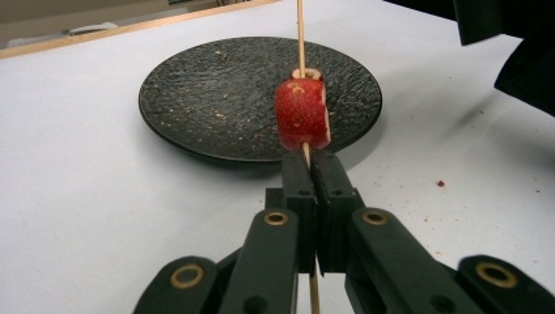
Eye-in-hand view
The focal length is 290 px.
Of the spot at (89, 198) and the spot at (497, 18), the spot at (497, 18) is higher.
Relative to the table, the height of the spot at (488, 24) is 8.6 centimeters.
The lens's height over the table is 14.9 centimeters.
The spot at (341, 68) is 1.7 centimeters above the table.
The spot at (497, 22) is 8.8 centimeters above the table.
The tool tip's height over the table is 6.6 centimeters.
